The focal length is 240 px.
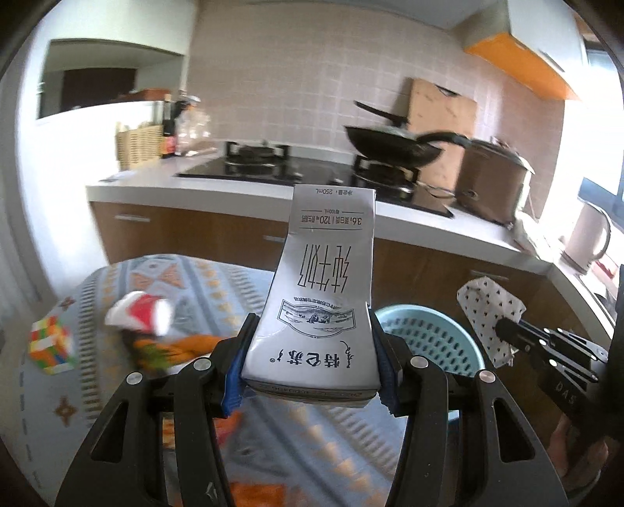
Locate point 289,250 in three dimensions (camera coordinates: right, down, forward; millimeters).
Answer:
(-13, -5, 134)

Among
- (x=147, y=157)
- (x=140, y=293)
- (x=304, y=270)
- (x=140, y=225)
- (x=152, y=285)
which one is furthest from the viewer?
(x=147, y=157)

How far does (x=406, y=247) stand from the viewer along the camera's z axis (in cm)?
49.1

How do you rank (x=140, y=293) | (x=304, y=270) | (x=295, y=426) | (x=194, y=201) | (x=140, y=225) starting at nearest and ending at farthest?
(x=304, y=270) < (x=295, y=426) < (x=140, y=293) < (x=194, y=201) < (x=140, y=225)

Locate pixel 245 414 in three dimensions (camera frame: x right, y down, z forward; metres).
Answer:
(-0.072, 0.169, 0.212)

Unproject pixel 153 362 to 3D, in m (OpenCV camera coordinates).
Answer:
(-0.160, 0.105, 0.187)

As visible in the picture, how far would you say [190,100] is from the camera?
2.511ft

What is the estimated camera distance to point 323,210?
0.457 feet

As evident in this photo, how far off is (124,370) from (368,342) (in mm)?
300

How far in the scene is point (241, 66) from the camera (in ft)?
2.458

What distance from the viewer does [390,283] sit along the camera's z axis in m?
0.547

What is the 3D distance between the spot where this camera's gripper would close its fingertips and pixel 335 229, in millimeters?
53

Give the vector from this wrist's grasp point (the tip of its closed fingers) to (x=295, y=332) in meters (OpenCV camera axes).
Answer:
(-0.007, -0.003, -0.032)

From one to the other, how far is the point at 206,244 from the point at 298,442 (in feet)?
1.584

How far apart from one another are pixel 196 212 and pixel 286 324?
1.607 ft

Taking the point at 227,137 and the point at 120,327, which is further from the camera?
the point at 227,137

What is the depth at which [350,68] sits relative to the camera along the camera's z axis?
0.729 m

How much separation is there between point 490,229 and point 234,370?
2.295ft

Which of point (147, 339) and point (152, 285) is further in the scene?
point (152, 285)

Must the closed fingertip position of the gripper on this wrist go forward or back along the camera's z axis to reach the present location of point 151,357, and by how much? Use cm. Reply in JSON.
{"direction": "forward", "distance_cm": 6.4}

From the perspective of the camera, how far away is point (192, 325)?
0.295 metres

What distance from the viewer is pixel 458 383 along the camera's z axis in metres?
0.066

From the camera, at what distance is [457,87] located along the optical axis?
685 millimetres

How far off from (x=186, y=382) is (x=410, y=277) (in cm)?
54.4

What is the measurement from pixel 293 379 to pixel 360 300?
0.050 meters

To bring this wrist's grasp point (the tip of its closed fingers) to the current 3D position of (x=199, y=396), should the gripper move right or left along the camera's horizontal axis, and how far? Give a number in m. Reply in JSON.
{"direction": "left", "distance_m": 0.033}

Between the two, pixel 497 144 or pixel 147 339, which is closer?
pixel 147 339
